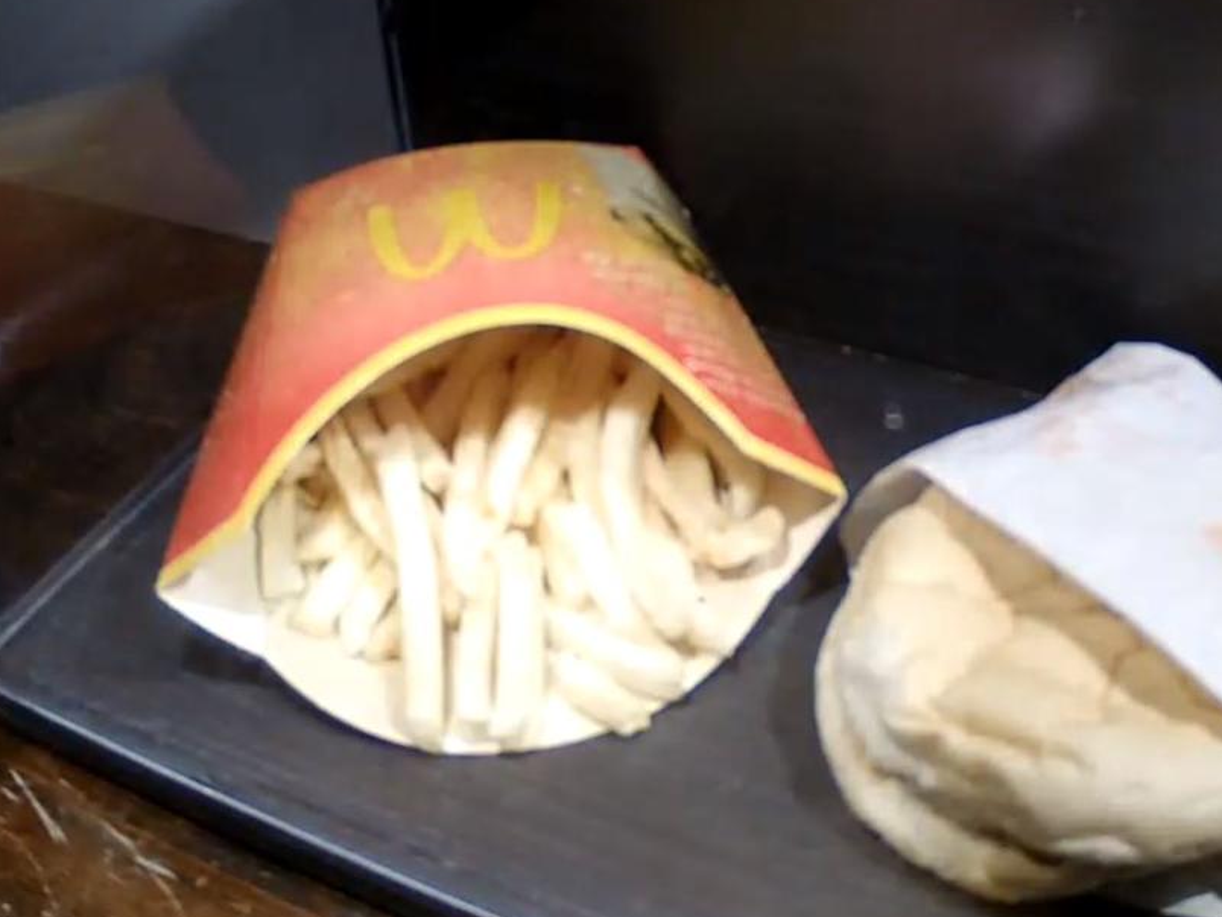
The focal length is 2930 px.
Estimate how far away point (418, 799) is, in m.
0.506
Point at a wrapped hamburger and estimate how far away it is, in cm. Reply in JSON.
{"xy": [1137, 656], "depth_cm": 48.1}
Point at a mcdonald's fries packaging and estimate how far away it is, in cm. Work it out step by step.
Pixel: (497, 452)
Edges: (181, 610), (748, 329)
Size in pixels = √((748 - 181)² + (610 - 329)²) = 633 px
Physical size ≈ 11.3 cm
Depth = focal length · physical size / size in pixels = 2930 · 11.3 / 633 = 52.3 cm
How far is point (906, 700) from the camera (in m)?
0.475
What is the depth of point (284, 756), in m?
0.514
